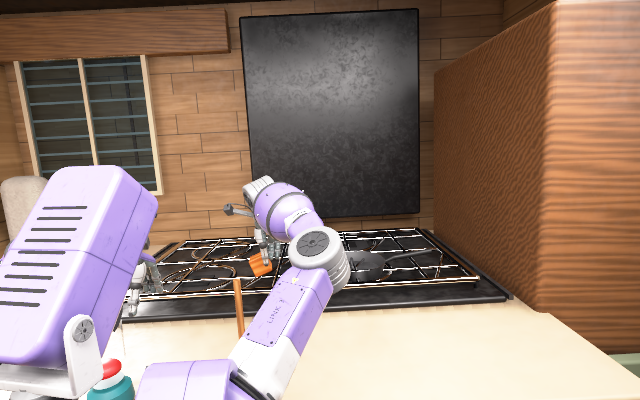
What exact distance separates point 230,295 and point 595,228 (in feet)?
3.760

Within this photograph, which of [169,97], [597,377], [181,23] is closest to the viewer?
[597,377]

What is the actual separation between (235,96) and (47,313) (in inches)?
81.26

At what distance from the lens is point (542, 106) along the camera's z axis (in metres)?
0.981

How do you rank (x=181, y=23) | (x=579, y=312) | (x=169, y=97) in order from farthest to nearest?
1. (x=169, y=97)
2. (x=181, y=23)
3. (x=579, y=312)

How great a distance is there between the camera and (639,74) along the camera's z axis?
945 mm

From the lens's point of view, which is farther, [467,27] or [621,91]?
[467,27]

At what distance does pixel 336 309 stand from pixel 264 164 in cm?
122.0

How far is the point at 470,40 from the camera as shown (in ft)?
7.329

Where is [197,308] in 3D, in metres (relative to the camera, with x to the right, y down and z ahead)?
(-0.407, 0.360, 1.149)

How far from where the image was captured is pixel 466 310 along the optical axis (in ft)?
3.588

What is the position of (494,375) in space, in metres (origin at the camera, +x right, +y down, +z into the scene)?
(0.399, 0.402, 0.792)

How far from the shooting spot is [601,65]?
94.0 cm

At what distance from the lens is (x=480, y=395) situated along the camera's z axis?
28.89 inches

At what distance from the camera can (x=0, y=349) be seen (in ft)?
1.209

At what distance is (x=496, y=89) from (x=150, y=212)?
1191 mm

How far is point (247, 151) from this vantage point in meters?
2.323

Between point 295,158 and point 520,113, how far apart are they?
1.293 meters

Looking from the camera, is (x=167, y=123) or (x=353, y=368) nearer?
(x=353, y=368)

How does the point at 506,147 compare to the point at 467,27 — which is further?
the point at 467,27

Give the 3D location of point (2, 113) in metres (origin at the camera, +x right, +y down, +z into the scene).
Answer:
(-1.998, -0.544, 2.179)

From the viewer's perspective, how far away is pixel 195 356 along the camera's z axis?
36.43 inches

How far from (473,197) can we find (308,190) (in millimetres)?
1004
